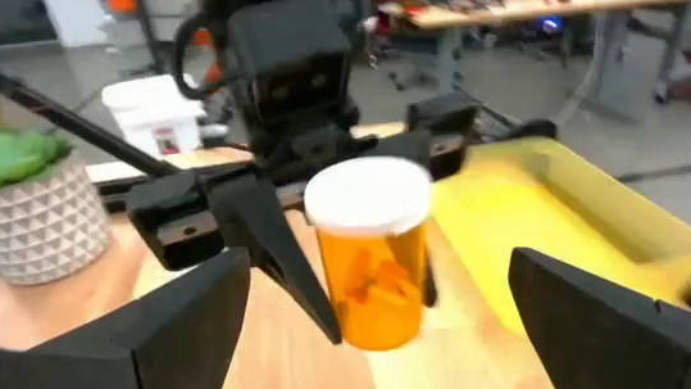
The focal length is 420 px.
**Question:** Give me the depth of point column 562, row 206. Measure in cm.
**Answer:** 52.5

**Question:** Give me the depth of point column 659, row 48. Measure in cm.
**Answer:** 353.4

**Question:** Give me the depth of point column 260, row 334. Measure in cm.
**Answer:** 39.1

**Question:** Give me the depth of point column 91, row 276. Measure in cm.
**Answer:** 48.0

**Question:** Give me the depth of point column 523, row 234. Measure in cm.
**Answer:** 48.7

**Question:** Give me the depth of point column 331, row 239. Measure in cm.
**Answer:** 14.0

